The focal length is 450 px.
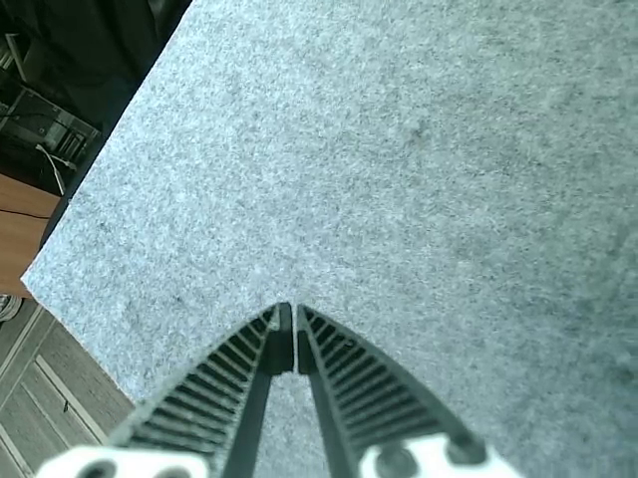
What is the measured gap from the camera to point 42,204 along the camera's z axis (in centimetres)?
126.8

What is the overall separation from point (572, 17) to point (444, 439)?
0.271m

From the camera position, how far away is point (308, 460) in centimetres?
25.5

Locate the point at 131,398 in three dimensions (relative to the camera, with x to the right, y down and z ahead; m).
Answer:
(-0.129, 0.111, 0.314)

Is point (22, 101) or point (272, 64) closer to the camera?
point (272, 64)

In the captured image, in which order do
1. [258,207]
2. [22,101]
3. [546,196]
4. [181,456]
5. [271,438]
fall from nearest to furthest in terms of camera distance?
[181,456]
[546,196]
[271,438]
[258,207]
[22,101]

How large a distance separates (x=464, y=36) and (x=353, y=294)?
0.174m

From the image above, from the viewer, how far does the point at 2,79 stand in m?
1.019

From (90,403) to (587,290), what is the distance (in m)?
1.232

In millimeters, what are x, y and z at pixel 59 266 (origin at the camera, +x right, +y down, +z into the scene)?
(-215, 22, 376)

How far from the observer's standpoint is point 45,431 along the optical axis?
1.184m

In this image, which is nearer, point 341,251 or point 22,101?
point 341,251

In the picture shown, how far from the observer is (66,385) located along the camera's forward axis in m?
1.199

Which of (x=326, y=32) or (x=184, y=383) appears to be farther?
(x=326, y=32)

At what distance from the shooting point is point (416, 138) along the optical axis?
27.7 cm

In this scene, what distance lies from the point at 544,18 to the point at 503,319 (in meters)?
0.176

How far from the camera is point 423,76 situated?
28.6 centimetres

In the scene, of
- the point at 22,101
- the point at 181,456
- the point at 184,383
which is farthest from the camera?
the point at 22,101

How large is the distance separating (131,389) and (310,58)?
268 millimetres

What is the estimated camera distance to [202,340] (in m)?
0.304

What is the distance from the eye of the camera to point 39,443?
3.879ft

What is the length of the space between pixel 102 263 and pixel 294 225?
17.0 centimetres

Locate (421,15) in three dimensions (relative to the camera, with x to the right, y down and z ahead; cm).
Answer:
(6.8, -14.8, 29.8)
